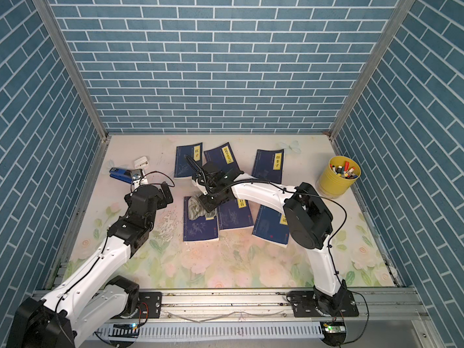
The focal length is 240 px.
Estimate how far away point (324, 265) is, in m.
0.591
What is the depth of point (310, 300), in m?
0.761
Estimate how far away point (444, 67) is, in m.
0.679
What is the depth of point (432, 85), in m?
0.717
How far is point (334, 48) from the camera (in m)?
0.932
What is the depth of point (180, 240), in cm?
88.5
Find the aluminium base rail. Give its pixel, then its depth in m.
(397, 308), 0.760 m
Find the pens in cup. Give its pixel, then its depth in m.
(346, 171), 0.955 m
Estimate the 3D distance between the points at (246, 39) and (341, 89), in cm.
50.0
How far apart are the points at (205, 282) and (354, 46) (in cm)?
102.2
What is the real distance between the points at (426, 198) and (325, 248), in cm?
42.9
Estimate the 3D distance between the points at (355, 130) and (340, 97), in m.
0.166
